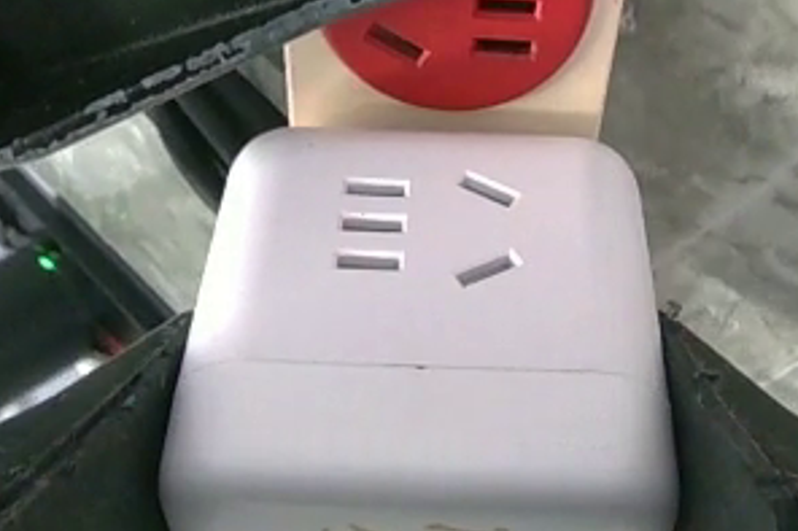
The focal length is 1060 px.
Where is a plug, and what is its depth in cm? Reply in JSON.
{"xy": [419, 489], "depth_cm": 10.9}
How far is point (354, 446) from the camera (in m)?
0.11
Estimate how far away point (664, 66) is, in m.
0.17
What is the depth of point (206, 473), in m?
0.11
